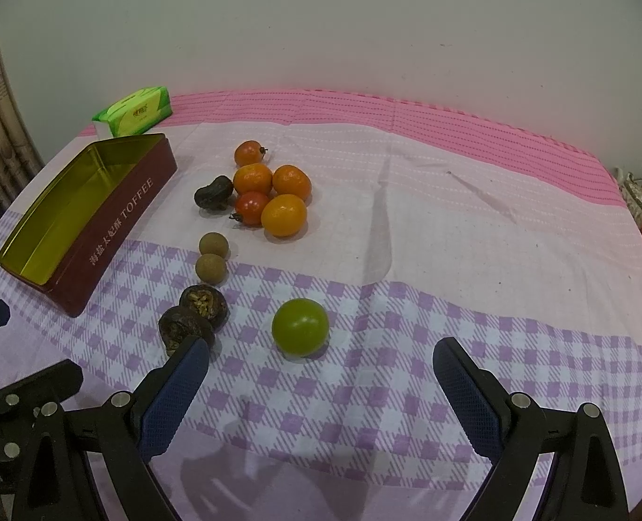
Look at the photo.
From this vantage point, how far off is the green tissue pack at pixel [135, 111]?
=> 0.379 m.
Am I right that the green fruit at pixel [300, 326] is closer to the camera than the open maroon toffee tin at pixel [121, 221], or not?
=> Yes.
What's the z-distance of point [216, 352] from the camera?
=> 0.189 m.
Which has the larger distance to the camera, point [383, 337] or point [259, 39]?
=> Point [259, 39].
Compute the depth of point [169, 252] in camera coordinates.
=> 0.245 m.
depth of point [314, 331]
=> 0.172 m.
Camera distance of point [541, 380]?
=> 0.167 m.
